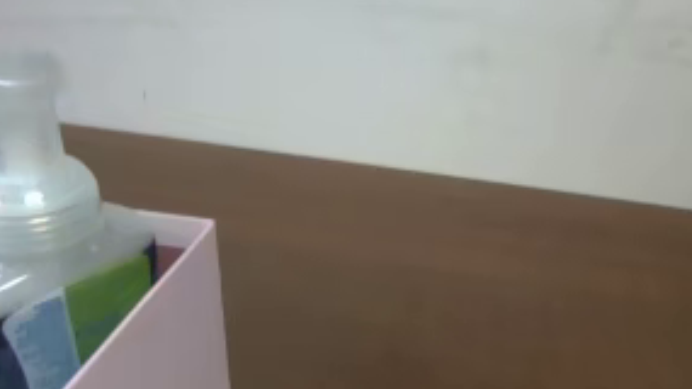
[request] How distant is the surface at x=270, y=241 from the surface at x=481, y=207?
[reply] 0.158 meters.
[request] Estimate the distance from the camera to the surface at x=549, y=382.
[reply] 0.392 meters.
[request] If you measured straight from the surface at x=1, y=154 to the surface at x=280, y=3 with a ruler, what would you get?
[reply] 0.371 meters.
